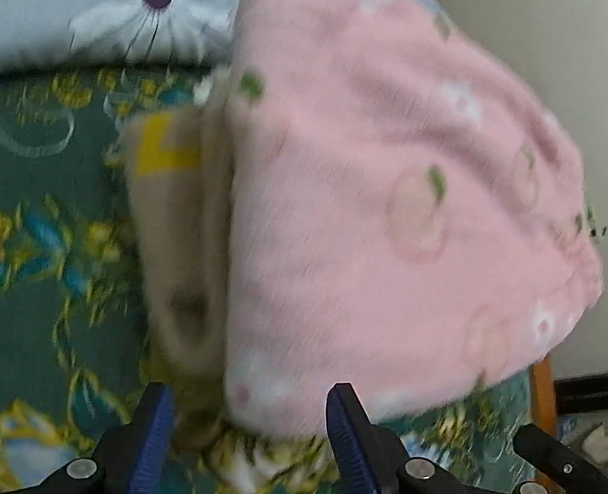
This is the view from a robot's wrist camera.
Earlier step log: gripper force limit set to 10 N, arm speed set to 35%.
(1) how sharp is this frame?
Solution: It's soft and a bit blurry, with fine detail smeared.
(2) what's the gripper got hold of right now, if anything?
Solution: Nothing that I can see
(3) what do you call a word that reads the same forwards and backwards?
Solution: A palindrome
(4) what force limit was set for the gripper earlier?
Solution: 10 N
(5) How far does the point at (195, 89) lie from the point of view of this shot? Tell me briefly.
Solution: From where the picture was taken, the point at (195, 89) is about 36.5 centimeters away.
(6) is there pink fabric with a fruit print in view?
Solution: Yes, there is
